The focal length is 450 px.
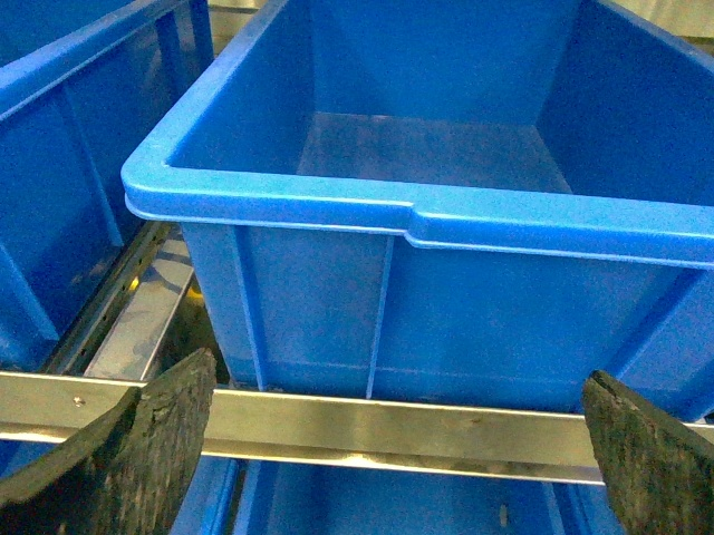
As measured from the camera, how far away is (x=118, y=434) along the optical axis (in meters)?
0.074

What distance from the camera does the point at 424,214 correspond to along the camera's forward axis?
0.505ft

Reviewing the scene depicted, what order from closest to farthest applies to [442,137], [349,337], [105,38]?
1. [349,337]
2. [105,38]
3. [442,137]

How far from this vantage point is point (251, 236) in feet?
0.596

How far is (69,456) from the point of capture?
0.067 m

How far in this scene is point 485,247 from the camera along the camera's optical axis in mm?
159

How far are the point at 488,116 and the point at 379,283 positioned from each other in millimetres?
478

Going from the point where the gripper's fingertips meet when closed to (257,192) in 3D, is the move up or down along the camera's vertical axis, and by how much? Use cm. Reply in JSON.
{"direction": "up", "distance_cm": 5.0}

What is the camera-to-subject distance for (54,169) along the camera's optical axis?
0.277m

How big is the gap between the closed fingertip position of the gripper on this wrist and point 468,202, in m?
0.080

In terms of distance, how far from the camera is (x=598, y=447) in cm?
9.7

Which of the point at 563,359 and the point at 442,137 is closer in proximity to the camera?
the point at 563,359

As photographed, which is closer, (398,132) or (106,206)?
(106,206)

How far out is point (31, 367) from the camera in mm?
283

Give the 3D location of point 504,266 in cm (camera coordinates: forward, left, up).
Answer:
(18.0, -6.0, 0.3)

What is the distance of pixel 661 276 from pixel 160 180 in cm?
20.0

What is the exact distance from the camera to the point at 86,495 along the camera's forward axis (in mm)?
63

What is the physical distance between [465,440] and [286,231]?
6.91 inches

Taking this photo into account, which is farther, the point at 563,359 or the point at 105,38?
the point at 105,38

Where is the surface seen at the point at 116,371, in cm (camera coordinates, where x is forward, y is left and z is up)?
(26.9, 14.6, -6.0)

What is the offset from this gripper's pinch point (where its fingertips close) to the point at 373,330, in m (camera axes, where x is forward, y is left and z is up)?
(0.121, 0.001, -0.007)

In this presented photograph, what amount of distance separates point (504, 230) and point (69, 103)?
28.1 centimetres

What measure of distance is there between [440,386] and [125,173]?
0.194 m

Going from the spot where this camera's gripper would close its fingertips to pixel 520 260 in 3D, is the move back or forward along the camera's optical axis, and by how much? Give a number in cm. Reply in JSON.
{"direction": "forward", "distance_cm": 7.4}

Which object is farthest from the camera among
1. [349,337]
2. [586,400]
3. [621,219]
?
[349,337]

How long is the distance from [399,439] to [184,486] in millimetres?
201

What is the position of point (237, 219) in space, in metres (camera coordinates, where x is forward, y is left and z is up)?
(0.165, 0.044, 0.020)
